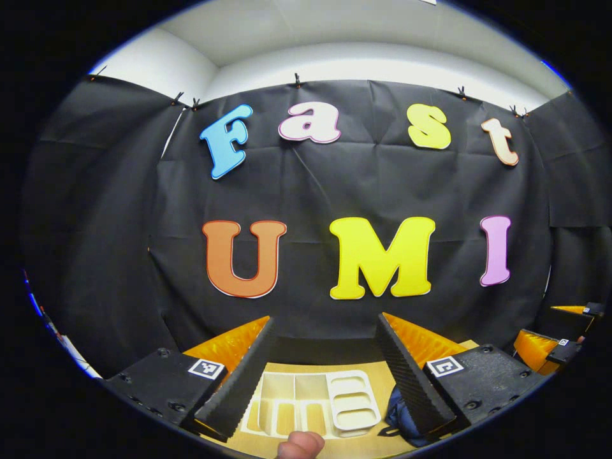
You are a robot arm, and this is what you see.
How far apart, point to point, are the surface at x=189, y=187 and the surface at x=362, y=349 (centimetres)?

Looks like 93.4 centimetres.

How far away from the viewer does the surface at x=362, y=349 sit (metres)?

It's roughly 0.578 metres from the lens.

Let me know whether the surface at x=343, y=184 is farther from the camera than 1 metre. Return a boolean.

False

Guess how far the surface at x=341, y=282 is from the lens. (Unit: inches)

That's 23.0 inches.

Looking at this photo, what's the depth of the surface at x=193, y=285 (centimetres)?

It's 64.7 centimetres away.

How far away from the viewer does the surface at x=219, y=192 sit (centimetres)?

Maybe 66.6 centimetres.

